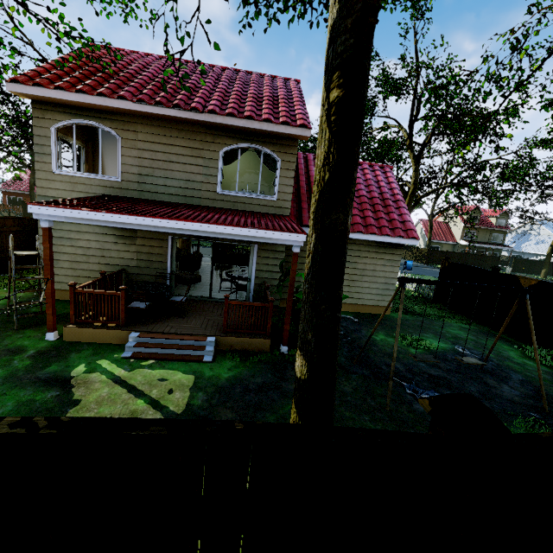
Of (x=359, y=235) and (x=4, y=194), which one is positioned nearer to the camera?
(x=359, y=235)

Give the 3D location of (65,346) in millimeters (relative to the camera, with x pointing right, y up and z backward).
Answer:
(-4925, -1621, -6445)

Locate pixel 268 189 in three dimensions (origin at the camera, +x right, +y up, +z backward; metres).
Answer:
(-0.36, 3.83, -12.20)

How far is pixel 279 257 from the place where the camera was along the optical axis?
9805mm

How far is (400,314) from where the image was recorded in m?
5.71

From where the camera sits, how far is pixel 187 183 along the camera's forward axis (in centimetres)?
902

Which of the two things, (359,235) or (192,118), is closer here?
(192,118)

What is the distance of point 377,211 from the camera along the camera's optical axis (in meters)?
11.3

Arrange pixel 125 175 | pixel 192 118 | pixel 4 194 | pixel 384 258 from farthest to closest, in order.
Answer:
pixel 4 194 > pixel 384 258 > pixel 125 175 > pixel 192 118

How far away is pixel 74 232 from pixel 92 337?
4.22m

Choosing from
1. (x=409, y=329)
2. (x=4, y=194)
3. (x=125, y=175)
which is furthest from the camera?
(x=4, y=194)

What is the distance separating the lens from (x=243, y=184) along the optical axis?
12.1 m

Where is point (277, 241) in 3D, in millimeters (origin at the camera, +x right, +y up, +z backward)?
(31, 835, -6594)

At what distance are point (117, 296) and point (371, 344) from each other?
285 inches

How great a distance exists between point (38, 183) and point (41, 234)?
5.17 ft

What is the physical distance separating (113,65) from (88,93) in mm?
2630

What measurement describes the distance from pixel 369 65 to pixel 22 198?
167 ft

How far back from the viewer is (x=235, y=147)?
8914 millimetres

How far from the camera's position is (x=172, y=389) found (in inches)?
209

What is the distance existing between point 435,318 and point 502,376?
15.9 feet

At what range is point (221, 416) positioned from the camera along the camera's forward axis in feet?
15.5

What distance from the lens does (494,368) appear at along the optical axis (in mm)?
7668
